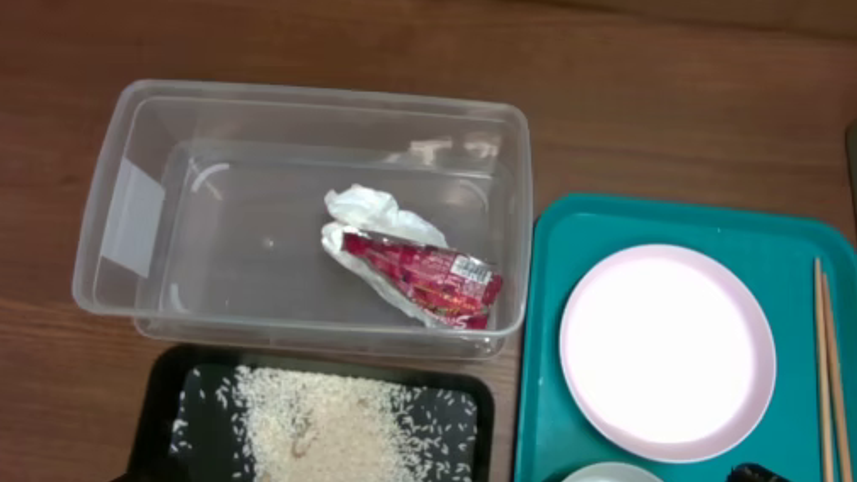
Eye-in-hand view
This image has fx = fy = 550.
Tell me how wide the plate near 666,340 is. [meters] 0.187
